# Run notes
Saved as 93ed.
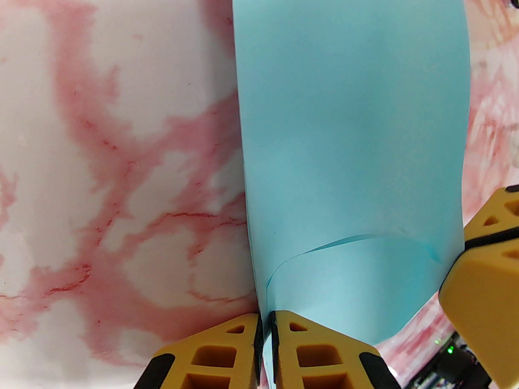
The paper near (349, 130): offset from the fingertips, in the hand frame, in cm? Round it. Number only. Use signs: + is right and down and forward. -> [3, -6, 2]
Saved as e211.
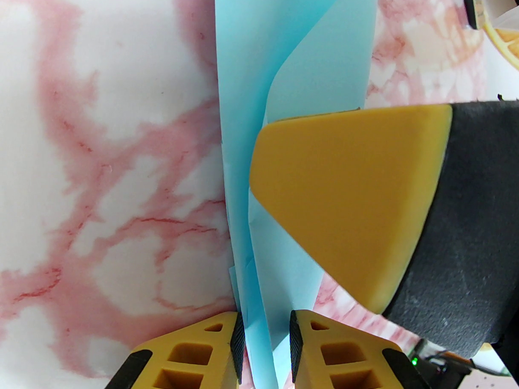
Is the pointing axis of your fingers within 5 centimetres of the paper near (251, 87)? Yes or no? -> No.
